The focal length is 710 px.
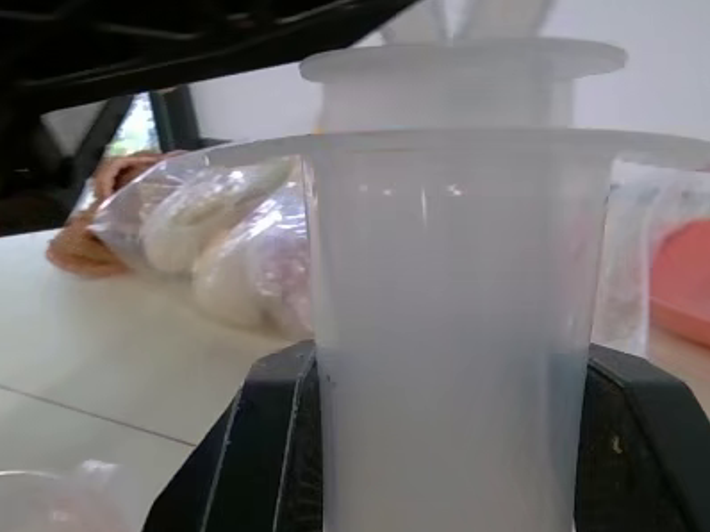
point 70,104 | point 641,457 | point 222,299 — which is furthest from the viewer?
point 222,299

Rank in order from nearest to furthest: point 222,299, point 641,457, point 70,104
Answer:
point 641,457, point 70,104, point 222,299

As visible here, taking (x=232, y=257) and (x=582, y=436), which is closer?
(x=582, y=436)

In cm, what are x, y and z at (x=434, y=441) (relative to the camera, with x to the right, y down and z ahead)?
(0.9, 2.1, 8.2)

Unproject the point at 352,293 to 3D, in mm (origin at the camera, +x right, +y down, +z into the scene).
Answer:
(0, 3, 84)

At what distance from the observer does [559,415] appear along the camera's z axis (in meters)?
0.082

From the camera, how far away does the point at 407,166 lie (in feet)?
0.256

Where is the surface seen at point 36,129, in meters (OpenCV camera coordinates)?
(-0.043, -0.018, 0.094)

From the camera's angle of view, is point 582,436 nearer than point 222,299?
Yes

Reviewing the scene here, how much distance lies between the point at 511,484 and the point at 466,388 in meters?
0.013

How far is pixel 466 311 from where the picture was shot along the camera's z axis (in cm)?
7.9

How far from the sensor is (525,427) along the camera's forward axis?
81 millimetres

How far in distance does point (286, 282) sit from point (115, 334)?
0.130 m

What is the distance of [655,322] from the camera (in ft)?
1.268

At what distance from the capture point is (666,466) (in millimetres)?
63

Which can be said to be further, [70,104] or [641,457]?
[70,104]

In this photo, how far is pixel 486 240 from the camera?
0.078m

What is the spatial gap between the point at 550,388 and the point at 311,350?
3.1 cm

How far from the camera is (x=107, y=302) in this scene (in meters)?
0.496

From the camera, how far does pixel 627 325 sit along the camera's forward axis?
1.240 feet

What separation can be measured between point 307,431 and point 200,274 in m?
0.353

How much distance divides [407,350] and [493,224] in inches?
0.68
